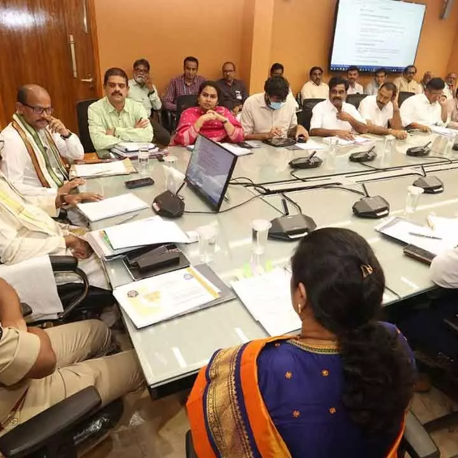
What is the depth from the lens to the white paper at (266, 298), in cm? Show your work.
Edges: (259, 274), (277, 335)
Real size parallel to the image plane: about 20.7 cm
Size in pixels = sqrt((277 - 259)^2 + (335 - 274)^2) = 64 px
Focal length: about 370 px
Distance = focal length * real size / size in pixels = 370 * 20.7 / 64 = 119.7 cm
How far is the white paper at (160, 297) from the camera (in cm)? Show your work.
Edges: (123, 310), (211, 282)
Real size parallel to the image plane: about 29.9 cm
Size in pixels = sqrt((211 - 123)^2 + (310 - 282)^2) = 92 px
Distance = focal length * real size / size in pixels = 370 * 29.9 / 92 = 120.2 cm
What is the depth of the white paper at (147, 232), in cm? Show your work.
Edges: (108, 239), (184, 232)
Real size parallel to the image plane: about 31.2 cm
Size in pixels = sqrt((184 - 108)^2 + (239 - 232)^2) = 76 px
Distance = focal length * real size / size in pixels = 370 * 31.2 / 76 = 151.9 cm
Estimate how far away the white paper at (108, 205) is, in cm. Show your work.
Edges: (82, 214), (143, 200)
Real size parallel to the image plane: about 30.3 cm
Size in pixels = sqrt((143 - 82)^2 + (214 - 200)^2) = 63 px
Distance = focal length * real size / size in pixels = 370 * 30.3 / 63 = 178.0 cm
